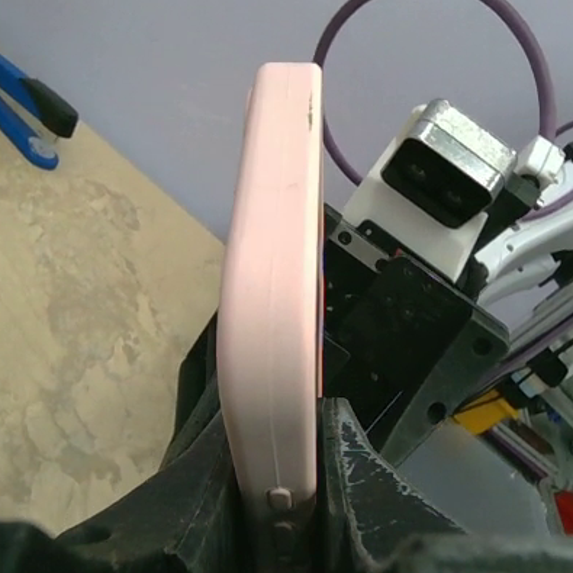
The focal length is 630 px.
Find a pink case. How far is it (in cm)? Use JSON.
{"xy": [274, 285], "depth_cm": 7.9}
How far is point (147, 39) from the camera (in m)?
0.710
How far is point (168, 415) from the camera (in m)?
0.523
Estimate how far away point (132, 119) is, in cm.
75.5
